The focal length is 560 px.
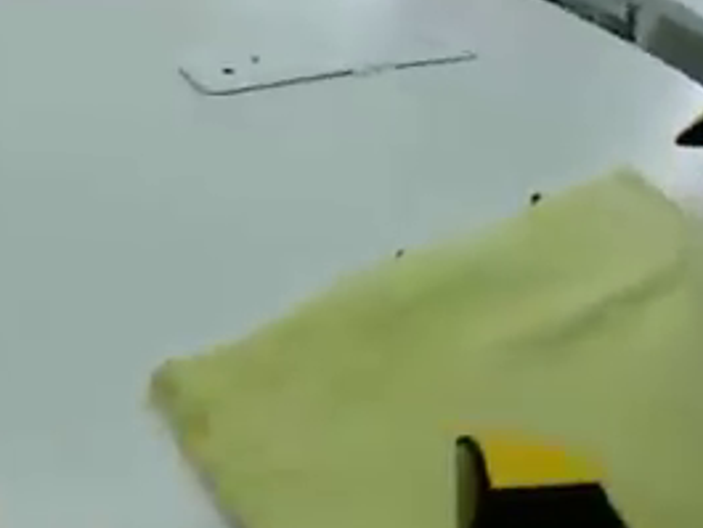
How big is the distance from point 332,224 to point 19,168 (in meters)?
0.174

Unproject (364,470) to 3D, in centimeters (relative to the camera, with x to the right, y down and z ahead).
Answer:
(0.7, 6.9, 18.1)

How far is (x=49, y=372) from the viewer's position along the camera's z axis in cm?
18.0

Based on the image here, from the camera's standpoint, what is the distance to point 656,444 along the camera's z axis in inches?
8.35

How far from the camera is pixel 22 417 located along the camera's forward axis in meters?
0.164

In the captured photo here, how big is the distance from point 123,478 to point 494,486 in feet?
0.392

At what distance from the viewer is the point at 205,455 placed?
17.4 centimetres

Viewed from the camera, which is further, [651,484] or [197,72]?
[197,72]

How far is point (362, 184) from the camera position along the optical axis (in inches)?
12.39

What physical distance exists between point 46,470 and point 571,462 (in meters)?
0.153

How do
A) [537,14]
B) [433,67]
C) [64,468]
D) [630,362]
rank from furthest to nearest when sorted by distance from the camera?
1. [537,14]
2. [433,67]
3. [630,362]
4. [64,468]

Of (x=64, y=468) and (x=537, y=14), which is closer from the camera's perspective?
(x=64, y=468)

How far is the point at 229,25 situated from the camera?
0.469m

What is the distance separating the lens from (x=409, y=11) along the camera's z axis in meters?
0.603

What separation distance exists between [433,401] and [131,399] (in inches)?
4.36

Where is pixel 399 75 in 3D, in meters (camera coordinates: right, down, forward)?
(0.045, -0.155, 0.451)

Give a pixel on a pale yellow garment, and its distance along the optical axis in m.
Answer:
(542, 383), 0.225 m

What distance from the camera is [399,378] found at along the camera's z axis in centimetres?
21.2
